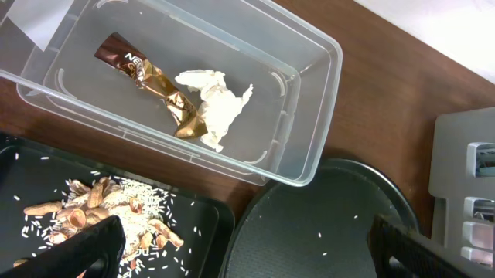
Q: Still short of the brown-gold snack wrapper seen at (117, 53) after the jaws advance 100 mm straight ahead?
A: yes
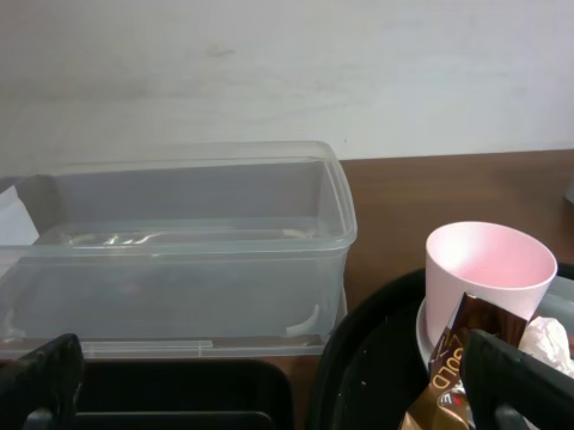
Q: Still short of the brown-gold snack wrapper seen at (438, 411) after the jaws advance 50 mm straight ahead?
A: yes
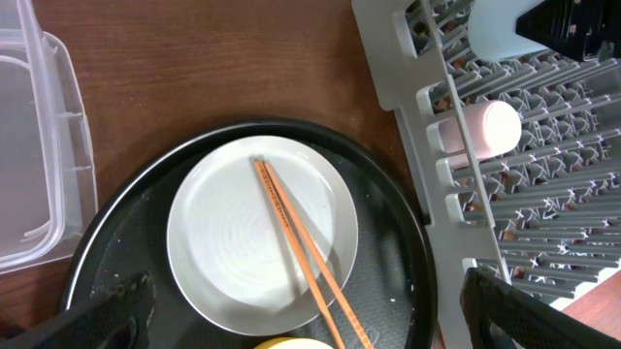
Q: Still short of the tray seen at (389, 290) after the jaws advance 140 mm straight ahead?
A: yes
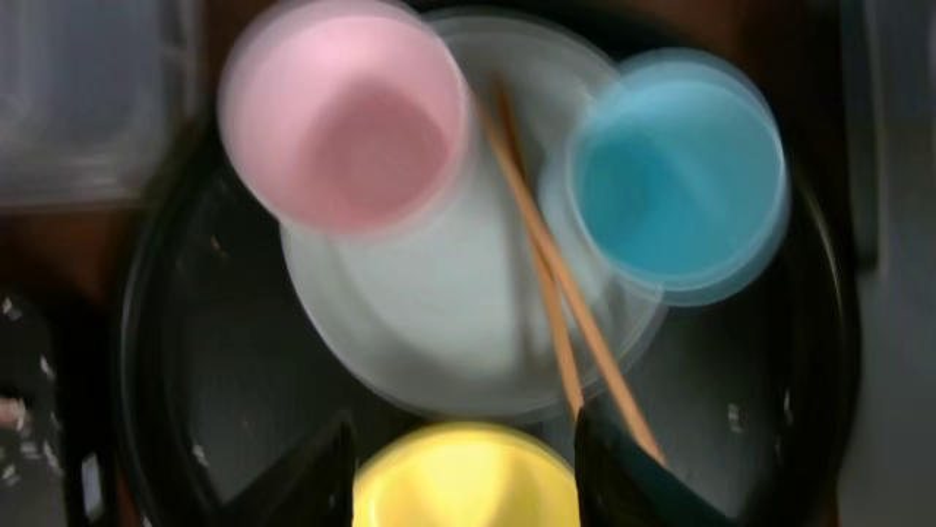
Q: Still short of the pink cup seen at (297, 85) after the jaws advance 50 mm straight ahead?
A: yes
